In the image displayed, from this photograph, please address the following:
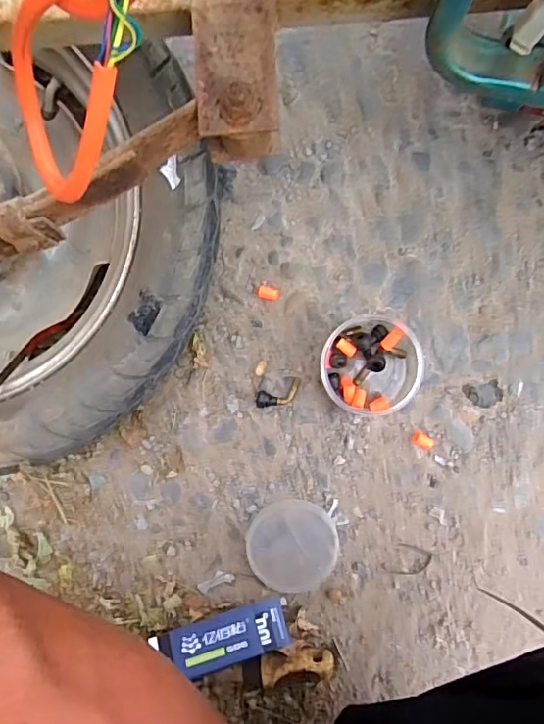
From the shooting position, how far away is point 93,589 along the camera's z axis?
49.7 centimetres

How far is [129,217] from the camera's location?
0.43 m

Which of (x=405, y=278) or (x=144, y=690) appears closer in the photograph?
(x=144, y=690)

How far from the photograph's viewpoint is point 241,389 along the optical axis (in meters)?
0.50

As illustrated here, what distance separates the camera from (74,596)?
497mm

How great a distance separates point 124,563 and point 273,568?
13.7 centimetres

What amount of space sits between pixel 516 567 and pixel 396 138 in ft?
1.31

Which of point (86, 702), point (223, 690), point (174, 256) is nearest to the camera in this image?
point (86, 702)

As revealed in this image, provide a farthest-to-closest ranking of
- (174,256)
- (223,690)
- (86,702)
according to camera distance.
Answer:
(223,690)
(174,256)
(86,702)

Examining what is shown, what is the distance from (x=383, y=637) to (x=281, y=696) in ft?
0.36

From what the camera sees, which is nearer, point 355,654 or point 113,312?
point 113,312

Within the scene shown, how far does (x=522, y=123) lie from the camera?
500 mm

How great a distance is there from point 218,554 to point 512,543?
0.876ft

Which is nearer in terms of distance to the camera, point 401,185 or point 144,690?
point 144,690

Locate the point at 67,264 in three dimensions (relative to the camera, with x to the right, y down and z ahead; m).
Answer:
(-0.174, -0.083, 0.476)

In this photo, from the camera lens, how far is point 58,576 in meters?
0.50

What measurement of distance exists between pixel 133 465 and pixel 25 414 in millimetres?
112

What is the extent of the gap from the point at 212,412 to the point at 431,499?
8.42 inches

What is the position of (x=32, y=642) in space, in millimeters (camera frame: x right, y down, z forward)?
(-73, 86, 165)

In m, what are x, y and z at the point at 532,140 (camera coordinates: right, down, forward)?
(0.232, -0.196, 0.500)

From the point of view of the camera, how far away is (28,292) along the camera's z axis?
1.567 ft

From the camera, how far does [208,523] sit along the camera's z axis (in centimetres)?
49.6

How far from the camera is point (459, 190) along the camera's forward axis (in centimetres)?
49.8
